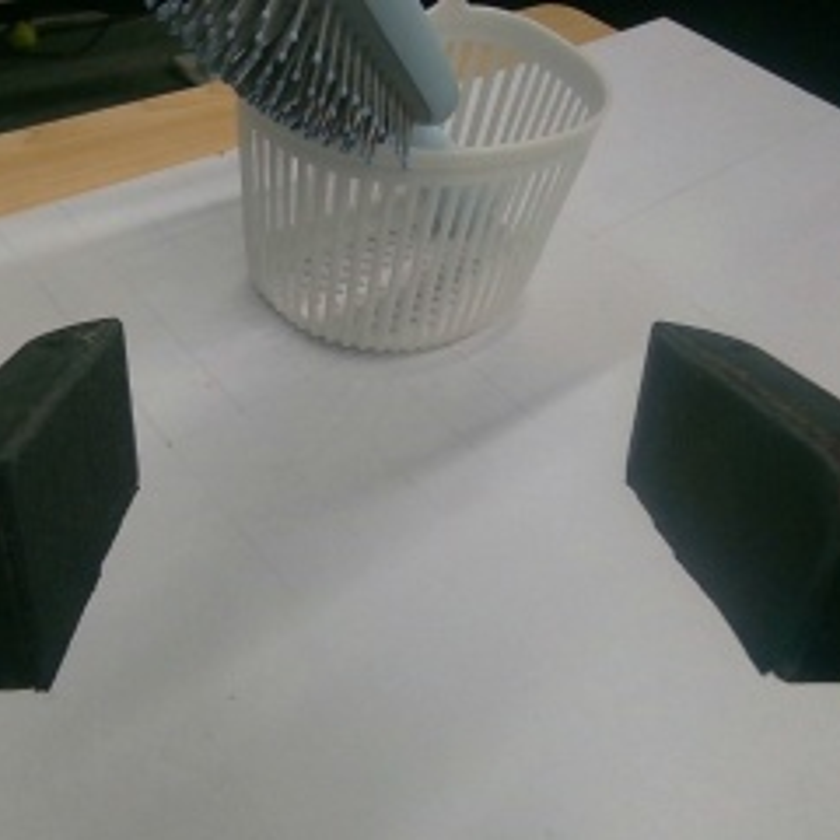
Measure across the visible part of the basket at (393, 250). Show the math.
Real span ≈ 15.2 cm
Opposite edges: (252, 274), (605, 89)
Span in the image = √((605 − 252)² + (274 − 89)²) = 399 px
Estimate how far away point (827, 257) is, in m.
0.40
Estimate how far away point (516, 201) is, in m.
0.26
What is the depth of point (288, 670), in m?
0.22
